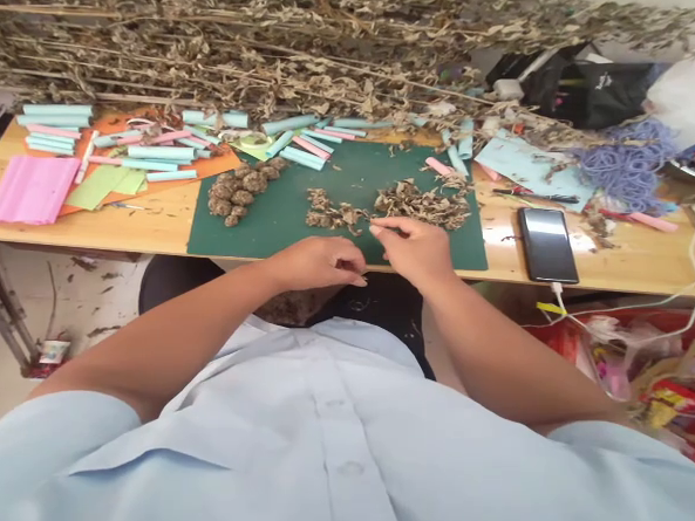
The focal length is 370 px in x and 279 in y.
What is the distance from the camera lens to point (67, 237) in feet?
1.529

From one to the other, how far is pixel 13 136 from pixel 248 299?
1.715 ft

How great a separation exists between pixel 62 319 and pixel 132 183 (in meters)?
0.871

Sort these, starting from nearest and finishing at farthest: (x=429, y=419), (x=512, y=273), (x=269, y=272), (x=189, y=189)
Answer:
1. (x=429, y=419)
2. (x=269, y=272)
3. (x=189, y=189)
4. (x=512, y=273)

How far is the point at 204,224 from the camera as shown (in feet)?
1.699

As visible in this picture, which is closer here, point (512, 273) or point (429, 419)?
point (429, 419)

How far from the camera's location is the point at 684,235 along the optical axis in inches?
28.97

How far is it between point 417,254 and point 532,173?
1.151 feet

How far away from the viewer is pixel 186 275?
64.1cm

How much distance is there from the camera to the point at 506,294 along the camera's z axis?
4.611ft

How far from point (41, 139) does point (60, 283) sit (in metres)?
0.804

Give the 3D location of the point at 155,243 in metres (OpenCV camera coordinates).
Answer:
(-0.273, -0.031, 0.495)

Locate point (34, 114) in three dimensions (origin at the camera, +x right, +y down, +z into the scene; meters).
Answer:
(-0.488, -0.301, 0.500)

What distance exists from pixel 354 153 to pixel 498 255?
31.4cm

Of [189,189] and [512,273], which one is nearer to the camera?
[189,189]

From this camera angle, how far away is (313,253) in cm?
45.1

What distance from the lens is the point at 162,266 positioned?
2.005ft

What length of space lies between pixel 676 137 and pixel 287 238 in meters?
0.649

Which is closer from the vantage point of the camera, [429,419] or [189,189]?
[429,419]

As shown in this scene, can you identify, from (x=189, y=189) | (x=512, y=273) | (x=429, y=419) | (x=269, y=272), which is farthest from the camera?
(x=512, y=273)

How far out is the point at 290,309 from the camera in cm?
120.3

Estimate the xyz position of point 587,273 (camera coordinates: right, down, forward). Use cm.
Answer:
(36.3, 2.5, 64.2)

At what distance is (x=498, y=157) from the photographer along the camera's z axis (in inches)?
26.44
